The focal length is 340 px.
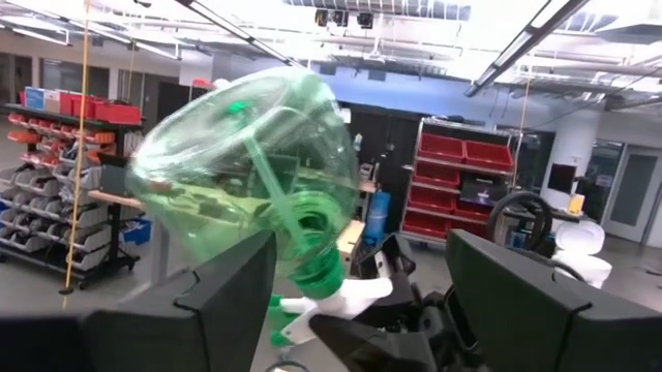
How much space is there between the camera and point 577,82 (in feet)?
15.206

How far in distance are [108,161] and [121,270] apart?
107.7cm

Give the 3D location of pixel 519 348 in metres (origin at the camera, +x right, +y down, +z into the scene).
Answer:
(0.040, 0.035, 0.072)

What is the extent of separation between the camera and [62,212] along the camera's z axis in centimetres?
239.9

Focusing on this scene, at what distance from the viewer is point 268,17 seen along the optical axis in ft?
13.998

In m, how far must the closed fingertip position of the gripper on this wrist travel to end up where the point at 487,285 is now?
0.039

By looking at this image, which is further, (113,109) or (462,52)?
(462,52)

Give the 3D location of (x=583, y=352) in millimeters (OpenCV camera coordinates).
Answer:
(42, 27, 55)

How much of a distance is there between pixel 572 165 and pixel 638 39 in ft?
4.792

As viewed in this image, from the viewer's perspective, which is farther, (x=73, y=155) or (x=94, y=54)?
(x=94, y=54)

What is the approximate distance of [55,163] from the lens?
94.93 inches

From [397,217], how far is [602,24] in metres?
3.021

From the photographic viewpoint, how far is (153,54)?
534.1cm

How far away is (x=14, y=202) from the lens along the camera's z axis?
2495 millimetres

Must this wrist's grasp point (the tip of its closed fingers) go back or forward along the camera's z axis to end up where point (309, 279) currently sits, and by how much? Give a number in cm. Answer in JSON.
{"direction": "forward", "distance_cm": 6.8}

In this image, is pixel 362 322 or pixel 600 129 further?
pixel 600 129

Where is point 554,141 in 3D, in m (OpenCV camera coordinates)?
(3.314, -0.719, 4.969)

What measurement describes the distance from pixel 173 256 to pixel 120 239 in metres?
0.550

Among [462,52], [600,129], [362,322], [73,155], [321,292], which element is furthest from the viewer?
[600,129]

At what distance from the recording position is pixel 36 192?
2.441 m

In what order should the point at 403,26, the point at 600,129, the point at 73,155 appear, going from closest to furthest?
the point at 73,155 < the point at 403,26 < the point at 600,129

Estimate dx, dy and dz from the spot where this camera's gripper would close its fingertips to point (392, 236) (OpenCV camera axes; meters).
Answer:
(0.044, 0.024, 0.199)

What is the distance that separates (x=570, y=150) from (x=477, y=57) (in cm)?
208.6

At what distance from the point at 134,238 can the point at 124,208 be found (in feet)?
2.229

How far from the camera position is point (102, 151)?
2.309 metres

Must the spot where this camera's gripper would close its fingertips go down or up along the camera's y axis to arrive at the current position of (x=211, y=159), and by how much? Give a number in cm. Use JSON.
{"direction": "up", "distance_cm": 2.9}

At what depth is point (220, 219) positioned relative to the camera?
0.395 ft
